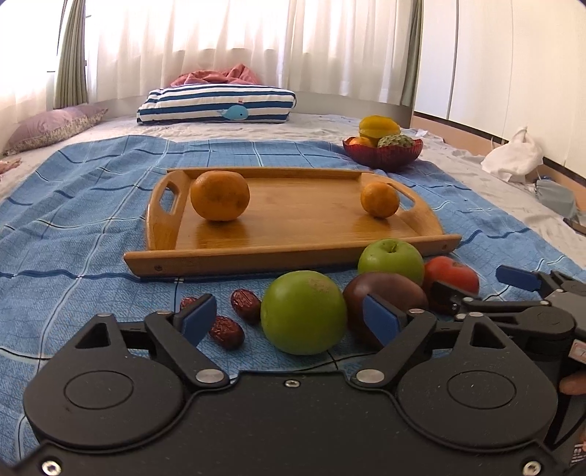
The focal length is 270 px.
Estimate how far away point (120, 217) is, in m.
0.294
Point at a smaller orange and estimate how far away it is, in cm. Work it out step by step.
Location: (380, 200)
Endpoints: (365, 185), (394, 214)
Size in pixels = √((394 - 365)² + (214 - 185)²) = 41 px
Physical size ≈ 5.3 cm
Distance = focal length × physical size / size in pixels = 270 × 5.3 / 41 = 34.9 cm
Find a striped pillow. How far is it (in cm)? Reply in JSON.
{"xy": [215, 104], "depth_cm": 103.8}
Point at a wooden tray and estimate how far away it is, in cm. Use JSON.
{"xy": [293, 256], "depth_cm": 24.7}
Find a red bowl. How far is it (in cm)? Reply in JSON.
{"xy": [382, 156], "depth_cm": 61.3}
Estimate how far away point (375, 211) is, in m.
0.344
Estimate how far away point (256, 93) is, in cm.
106.4
